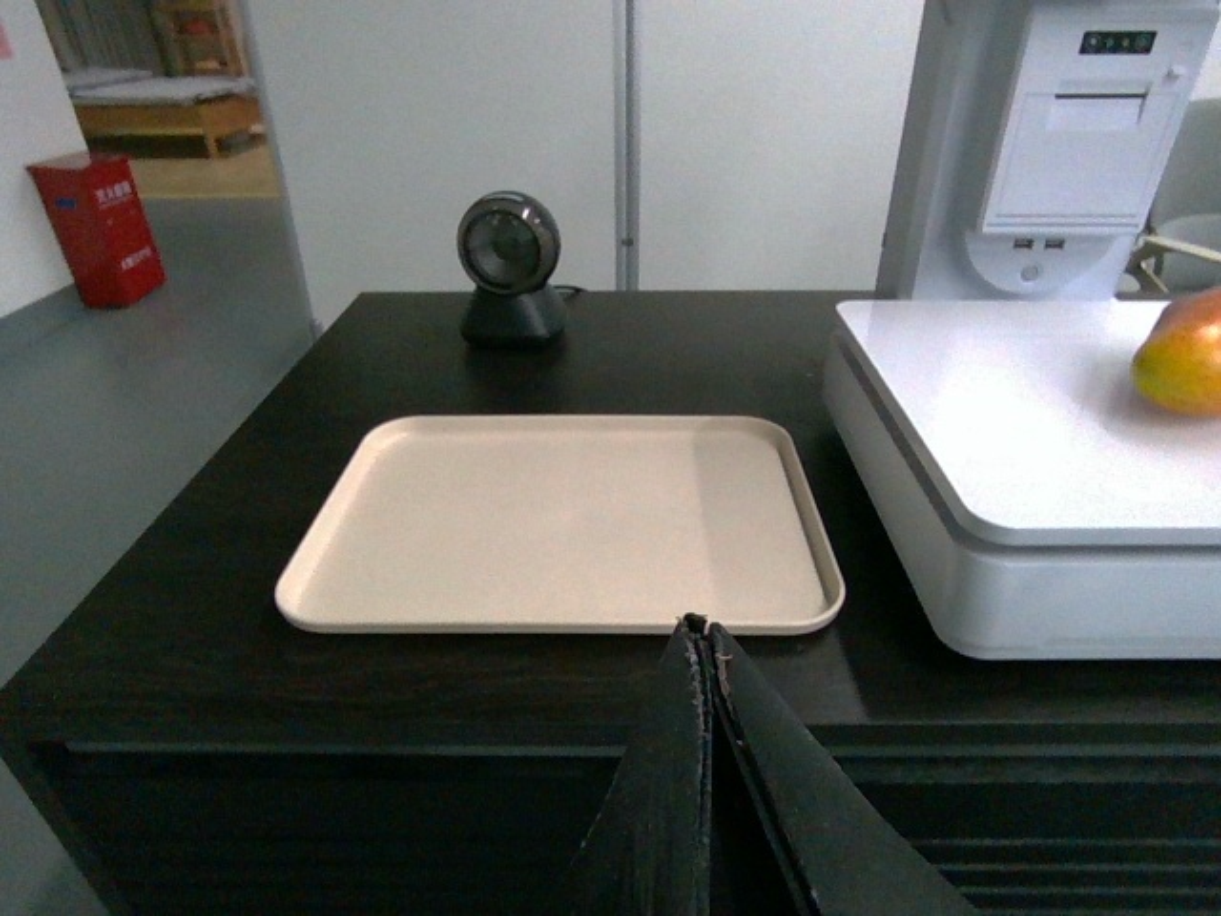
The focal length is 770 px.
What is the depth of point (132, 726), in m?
0.354
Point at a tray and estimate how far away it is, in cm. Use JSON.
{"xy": [460, 523], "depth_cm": 47.6}
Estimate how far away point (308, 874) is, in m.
0.399
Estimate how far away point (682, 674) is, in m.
0.087
